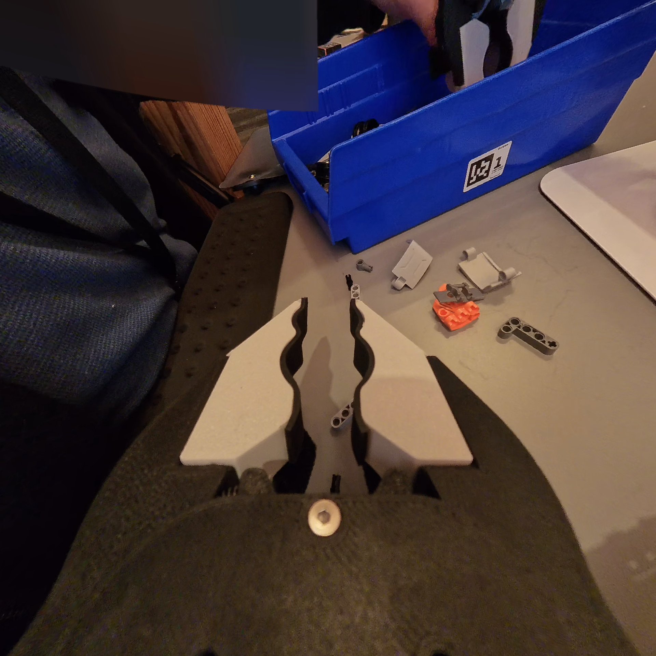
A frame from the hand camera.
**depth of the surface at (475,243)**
approx. 241mm

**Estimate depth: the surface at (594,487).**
approx. 136mm

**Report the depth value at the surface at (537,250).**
approx. 221mm

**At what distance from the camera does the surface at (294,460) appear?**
approx. 174mm

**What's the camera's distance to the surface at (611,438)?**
approx. 145mm

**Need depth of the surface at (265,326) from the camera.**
approx. 109mm

